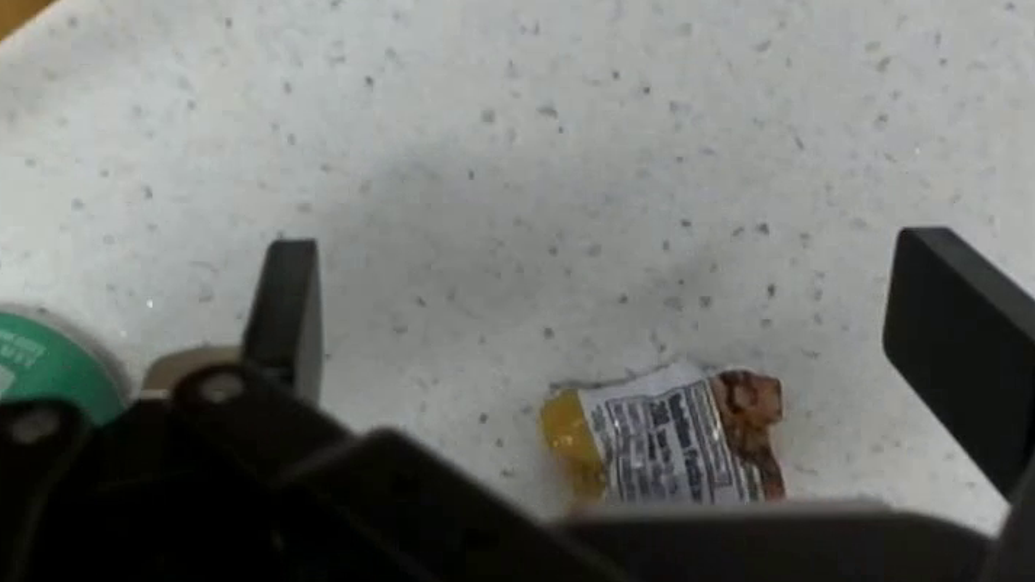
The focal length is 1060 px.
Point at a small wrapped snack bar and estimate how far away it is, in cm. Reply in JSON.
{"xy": [667, 440], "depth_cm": 22.1}
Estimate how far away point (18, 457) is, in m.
0.10
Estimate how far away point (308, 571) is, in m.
0.09
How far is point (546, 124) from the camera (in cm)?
21.7
